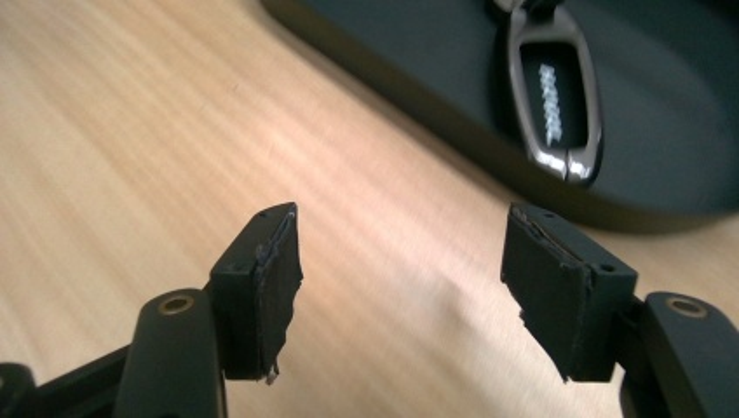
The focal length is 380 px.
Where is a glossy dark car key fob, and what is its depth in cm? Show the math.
Pixel: (548, 74)
Edge pixels: (510, 101), (595, 84)
Apparent size = √((595 - 510)² + (101 - 84)²) = 87 px
Physical size ≈ 3.8 cm
Distance = focal length × physical size / apparent size = 380 × 3.8 / 87 = 16.6 cm
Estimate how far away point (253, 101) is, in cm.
18.6
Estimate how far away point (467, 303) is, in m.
0.146
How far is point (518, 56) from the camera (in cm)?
16.4
